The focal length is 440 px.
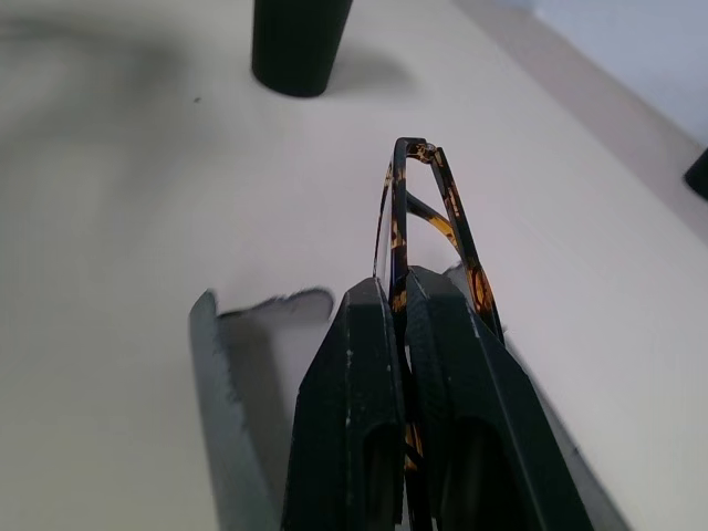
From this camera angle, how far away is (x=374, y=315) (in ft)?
0.24

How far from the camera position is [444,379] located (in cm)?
6.1

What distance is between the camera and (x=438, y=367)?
2.48 inches

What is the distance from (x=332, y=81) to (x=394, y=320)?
1.096ft

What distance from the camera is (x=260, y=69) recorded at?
319 millimetres

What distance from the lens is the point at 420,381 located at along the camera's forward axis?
0.214ft

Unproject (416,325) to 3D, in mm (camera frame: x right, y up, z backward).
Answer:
(11, -10, -72)

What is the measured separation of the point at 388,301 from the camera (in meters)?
0.09

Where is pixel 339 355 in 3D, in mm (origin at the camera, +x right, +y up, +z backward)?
(-2, -14, -67)

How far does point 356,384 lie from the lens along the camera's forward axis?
6.2 centimetres

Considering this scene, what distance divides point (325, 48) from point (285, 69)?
0.03 m

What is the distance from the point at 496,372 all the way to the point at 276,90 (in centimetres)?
31.2

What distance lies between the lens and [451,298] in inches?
2.94

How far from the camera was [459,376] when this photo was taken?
6.1cm

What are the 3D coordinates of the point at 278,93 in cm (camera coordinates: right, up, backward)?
(-5.6, 13.0, -33.5)
